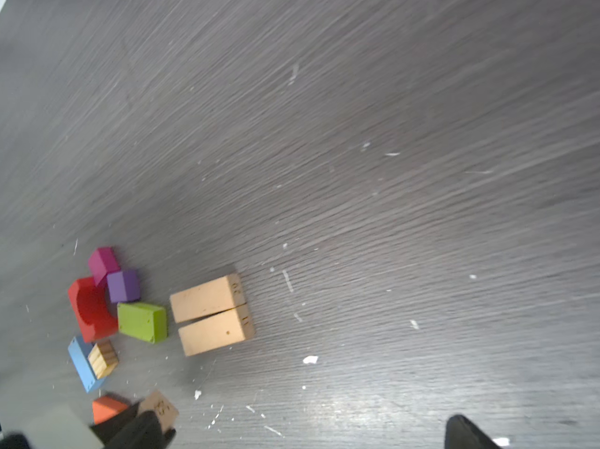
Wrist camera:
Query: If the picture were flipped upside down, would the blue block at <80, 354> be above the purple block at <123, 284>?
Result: Yes
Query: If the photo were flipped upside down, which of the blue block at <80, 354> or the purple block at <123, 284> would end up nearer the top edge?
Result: The blue block
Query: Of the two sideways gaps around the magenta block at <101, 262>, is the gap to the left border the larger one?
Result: No
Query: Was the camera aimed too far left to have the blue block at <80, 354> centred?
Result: No
